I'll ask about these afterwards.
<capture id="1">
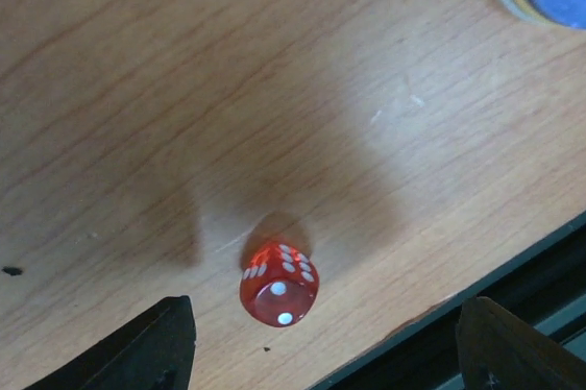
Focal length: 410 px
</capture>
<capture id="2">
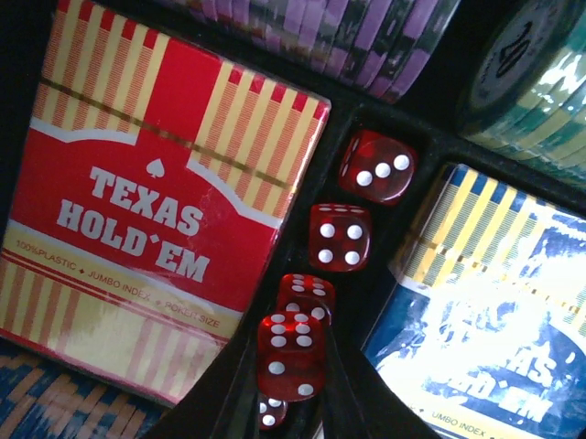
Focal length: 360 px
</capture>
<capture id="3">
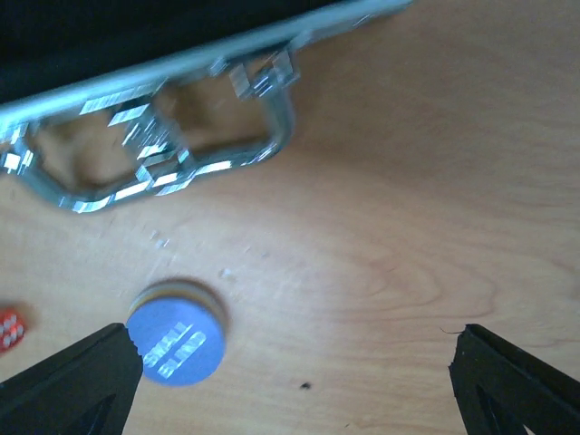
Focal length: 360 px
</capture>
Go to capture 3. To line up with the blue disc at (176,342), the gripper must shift left.
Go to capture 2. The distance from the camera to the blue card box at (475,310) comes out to 89 millimeters.
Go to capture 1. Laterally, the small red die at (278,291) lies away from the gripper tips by 12 millimeters left.
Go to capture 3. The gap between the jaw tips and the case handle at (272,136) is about 79 millimeters.
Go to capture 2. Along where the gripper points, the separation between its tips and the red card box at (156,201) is 8 millimeters.
